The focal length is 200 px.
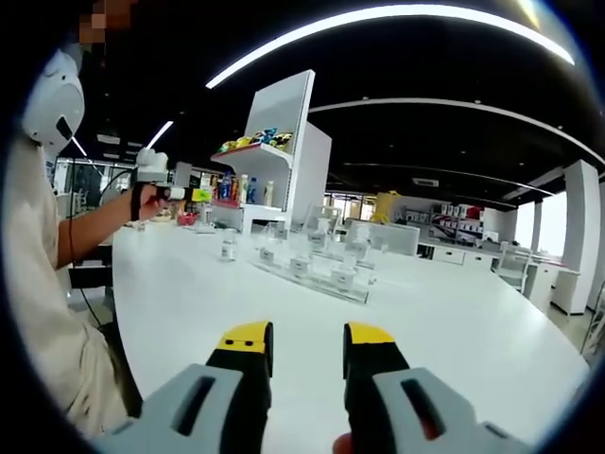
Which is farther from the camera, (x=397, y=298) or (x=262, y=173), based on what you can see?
(x=262, y=173)

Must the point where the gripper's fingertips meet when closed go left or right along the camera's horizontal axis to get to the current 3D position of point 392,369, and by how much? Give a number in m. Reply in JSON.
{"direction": "right", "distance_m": 0.020}

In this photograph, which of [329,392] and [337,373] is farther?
[337,373]

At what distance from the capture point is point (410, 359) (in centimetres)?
19.4

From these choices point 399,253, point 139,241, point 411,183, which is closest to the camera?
point 139,241

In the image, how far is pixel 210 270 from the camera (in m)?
0.438

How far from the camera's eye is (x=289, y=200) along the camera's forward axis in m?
1.346

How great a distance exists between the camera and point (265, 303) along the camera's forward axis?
336 mm

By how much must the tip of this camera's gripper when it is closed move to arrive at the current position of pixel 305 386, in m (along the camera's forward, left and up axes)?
(0.026, 0.016, -0.105)

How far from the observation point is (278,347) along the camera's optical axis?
216 millimetres

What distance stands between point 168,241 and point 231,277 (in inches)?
16.21

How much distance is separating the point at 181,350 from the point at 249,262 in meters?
0.405

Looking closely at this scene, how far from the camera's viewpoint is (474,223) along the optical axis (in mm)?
4146

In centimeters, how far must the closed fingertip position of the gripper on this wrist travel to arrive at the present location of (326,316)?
21.0

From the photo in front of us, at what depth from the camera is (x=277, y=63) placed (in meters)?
2.081

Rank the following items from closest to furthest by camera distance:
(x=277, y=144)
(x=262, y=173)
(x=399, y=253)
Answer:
(x=399, y=253) < (x=277, y=144) < (x=262, y=173)

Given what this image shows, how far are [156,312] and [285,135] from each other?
52.76 inches

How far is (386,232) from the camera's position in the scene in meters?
1.206

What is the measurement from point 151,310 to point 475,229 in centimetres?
617.1

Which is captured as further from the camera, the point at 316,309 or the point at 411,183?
the point at 411,183

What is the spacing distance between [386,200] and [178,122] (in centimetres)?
479.1

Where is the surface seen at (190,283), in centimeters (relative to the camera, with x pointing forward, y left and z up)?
(34.4, 24.6, -11.5)

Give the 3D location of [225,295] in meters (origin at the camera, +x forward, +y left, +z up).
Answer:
(0.333, 0.159, -0.128)

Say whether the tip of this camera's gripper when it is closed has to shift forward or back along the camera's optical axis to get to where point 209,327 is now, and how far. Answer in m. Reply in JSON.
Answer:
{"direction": "forward", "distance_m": 0.096}

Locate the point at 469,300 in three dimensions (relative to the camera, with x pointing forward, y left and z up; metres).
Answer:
(0.385, -0.429, -0.198)

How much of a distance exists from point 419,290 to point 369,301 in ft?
0.616

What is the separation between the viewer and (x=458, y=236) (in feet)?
14.440
